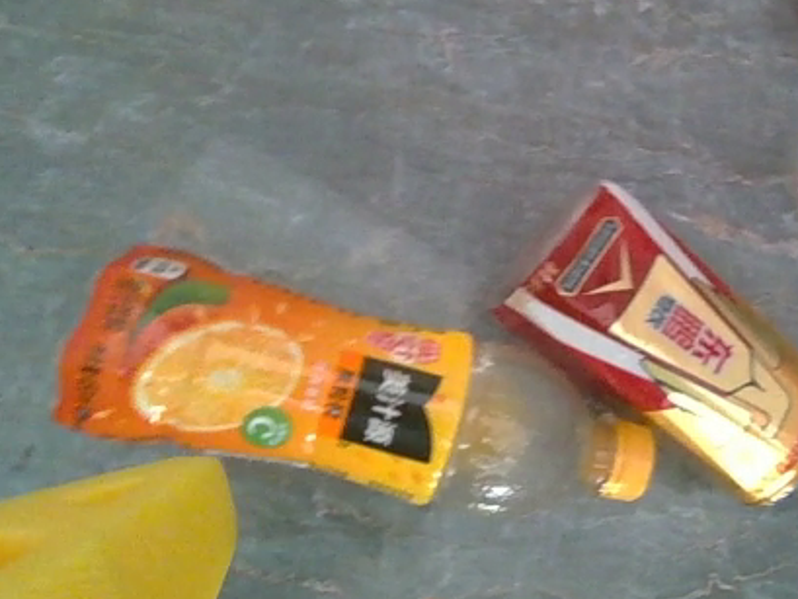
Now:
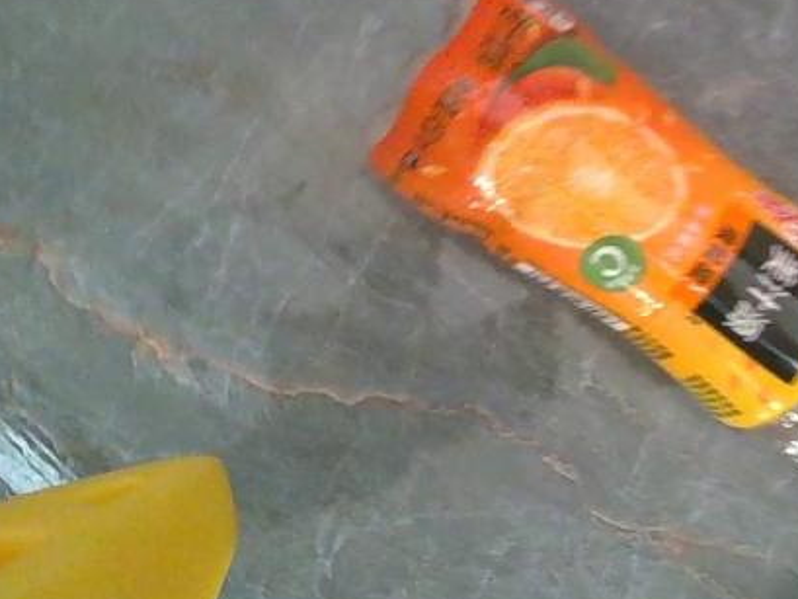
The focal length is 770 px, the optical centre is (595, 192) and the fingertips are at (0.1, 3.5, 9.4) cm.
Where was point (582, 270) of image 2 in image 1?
[246, 440]
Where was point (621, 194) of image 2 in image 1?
[250, 379]
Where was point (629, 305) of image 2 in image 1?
[295, 450]
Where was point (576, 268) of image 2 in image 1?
[242, 440]
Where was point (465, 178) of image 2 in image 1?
[129, 411]
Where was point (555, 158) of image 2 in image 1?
[188, 374]
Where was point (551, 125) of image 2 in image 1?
[176, 354]
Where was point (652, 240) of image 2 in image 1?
[287, 401]
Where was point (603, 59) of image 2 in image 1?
[218, 284]
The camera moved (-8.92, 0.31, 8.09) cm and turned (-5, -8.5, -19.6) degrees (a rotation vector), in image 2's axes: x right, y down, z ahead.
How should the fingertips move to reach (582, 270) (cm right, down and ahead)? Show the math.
Match in image 1: (246, 440)
Lens distortion: small
With the camera's turn undone = (246, 440) rotated by (5, 8.5, 19.6) degrees = (333, 255)
Shift in x = 333 - 582 = -249 px
Pixels from centre = 333 - 595 = -262 px
Depth = (focal length · move right - pixels from centre · move ahead) / shift = (770 · (-8.92) - (-262) · 8.09) / (-249) = (-6868.4 - (-2119.58)) / (-249) = -4748.82 / (-249) = 19.1 cm
Right of the camera = (x - centre x) · depth / focal length = (582 - 595) · 19.1 / 770 = -0.3 cm
Down from the camera = (y - centre y) · depth / focal length = (270 - 192) · 19.1 / 770 = 1.9 cm
Offset = (right, down, depth) - fingertips = (-0.3, 1.9, 19.1) - (0.1, 3.5, 9.4) = (-0.4, -1.6, 9.7) cm
Between the fingers? no
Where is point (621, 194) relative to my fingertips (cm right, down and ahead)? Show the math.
Match in image 1: (250, 379)
Lens distortion: small
With the camera's turn undone = (250, 379) rotated by (5, 8.5, 19.6) degrees = (352, 203)
Shift in x = 352 - 621 = -269 px
Pixels from centre = 352 - 595 = -243 px
Depth = (focal length · move right - pixels from centre · move ahead) / shift = (770 · (-8.92) - (-243) · 8.09) / (-269) = (-6868.4 - (-1965.87)) / (-269) = -4902.53 / (-269) = 18.2 cm
Right of the camera = (x - centre x) · depth / focal length = (621 - 595) · 18.2 / 770 = 0.6 cm
Down from the camera = (y - centre y) · depth / focal length = (194 - 192) · 18.2 / 770 = 0.0 cm
Offset = (right, down, depth) - fingertips = (0.6, 0.0, 18.2) - (0.1, 3.5, 9.4) = (0.5, -3.5, 8.8) cm
Between the fingers? no
